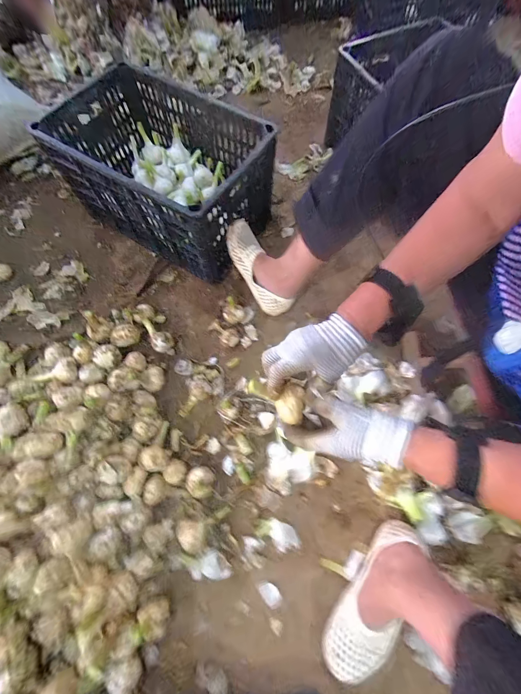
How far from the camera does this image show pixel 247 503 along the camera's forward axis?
1.658 feet

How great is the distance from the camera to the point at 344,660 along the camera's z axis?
1.292ft

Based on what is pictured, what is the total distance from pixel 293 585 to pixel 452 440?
0.398 m

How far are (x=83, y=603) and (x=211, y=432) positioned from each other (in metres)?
0.311

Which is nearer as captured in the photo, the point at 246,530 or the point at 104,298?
the point at 246,530

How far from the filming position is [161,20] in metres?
0.869

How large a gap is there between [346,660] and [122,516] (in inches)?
16.30

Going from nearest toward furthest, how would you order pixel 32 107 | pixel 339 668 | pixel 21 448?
pixel 339 668 → pixel 21 448 → pixel 32 107

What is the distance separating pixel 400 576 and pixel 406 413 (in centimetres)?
23.7

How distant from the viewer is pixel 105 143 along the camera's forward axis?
27.04 inches

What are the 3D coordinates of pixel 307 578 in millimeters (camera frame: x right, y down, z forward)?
(81, 401, 458)

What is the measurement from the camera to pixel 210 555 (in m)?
0.480

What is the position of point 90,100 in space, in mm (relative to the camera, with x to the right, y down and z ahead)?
(-385, -559, 599)

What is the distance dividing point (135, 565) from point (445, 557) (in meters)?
0.541

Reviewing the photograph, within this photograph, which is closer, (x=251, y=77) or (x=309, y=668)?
(x=309, y=668)

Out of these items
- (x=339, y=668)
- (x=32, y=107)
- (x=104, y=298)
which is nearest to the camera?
(x=339, y=668)

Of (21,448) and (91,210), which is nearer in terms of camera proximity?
(21,448)

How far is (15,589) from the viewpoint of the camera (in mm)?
413

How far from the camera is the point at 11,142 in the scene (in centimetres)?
72.0

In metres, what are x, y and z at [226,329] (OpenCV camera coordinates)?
(-0.078, -0.040, 0.605)

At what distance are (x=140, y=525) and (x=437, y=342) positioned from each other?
2.401 feet

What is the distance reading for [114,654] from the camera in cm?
41.7

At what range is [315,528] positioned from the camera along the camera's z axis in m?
0.481
